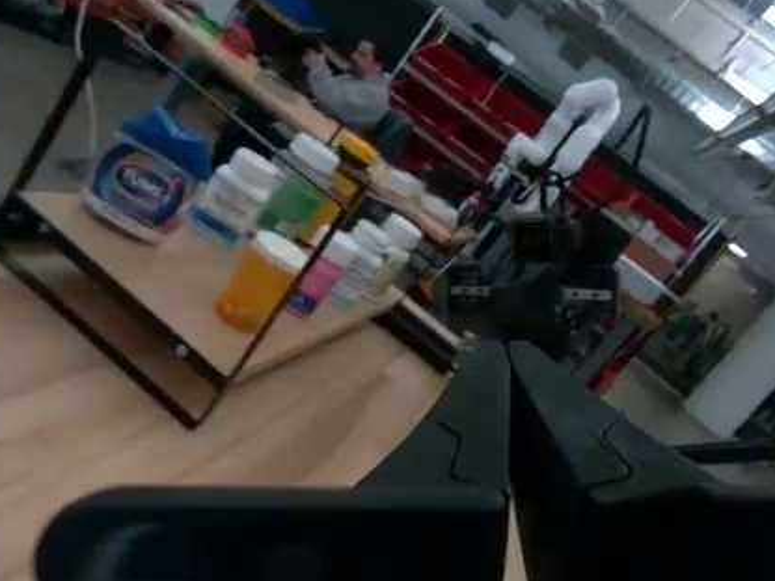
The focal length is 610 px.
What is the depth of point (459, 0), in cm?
460.5
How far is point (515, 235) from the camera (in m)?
0.64
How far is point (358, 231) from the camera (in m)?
0.60
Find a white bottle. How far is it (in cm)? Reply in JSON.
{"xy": [241, 185], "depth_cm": 53.2}
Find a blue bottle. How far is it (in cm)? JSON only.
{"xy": [146, 179], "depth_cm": 43.3}
